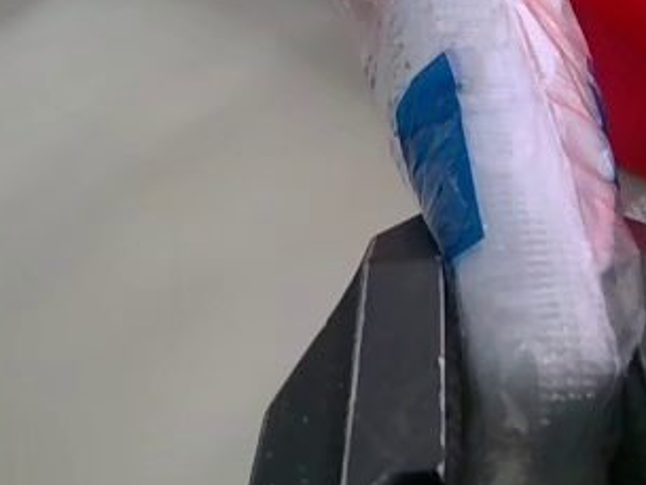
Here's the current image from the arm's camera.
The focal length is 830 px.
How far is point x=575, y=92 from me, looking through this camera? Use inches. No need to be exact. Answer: 3 in
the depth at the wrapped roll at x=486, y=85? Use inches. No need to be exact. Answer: 3 in
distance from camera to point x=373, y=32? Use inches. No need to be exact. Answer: 4 in
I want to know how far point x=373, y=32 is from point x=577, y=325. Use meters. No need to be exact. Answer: 0.05 m
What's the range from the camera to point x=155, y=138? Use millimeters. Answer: 234 mm
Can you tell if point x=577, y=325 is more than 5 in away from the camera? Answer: No
